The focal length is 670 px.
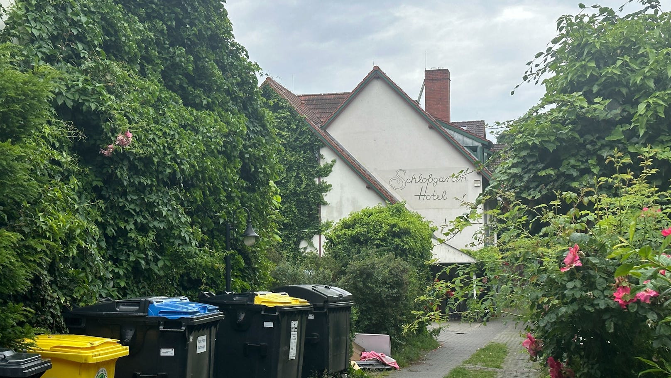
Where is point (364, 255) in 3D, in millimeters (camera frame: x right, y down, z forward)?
(795, 1819, 18344)

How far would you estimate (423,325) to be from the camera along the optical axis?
596 inches

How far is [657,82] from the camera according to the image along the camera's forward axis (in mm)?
6949

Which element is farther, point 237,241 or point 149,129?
point 237,241

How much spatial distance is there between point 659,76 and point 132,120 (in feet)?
20.6

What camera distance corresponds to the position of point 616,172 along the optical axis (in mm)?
6953

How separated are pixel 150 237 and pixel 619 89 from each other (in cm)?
591

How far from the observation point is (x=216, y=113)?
11500 mm

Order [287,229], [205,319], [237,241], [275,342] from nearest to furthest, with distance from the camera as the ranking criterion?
1. [205,319]
2. [275,342]
3. [237,241]
4. [287,229]

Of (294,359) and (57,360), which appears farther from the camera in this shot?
(294,359)

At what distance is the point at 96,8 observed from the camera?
29.8 ft

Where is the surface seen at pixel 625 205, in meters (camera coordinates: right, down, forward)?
(2.37, 0.13, 5.45)

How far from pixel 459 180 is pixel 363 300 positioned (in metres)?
12.3

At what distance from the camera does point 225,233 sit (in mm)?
10898

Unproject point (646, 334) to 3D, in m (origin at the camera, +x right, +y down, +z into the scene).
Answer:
(2.27, 1.07, 4.87)

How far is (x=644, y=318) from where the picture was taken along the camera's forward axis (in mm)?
4746

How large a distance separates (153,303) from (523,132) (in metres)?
4.29

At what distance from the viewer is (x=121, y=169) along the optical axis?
8.52 meters

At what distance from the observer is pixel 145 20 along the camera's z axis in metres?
10.9

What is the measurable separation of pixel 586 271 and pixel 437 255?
2153 cm

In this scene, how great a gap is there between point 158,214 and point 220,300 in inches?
57.8

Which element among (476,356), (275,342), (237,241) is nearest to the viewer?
(275,342)

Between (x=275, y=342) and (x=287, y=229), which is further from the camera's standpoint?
(x=287, y=229)
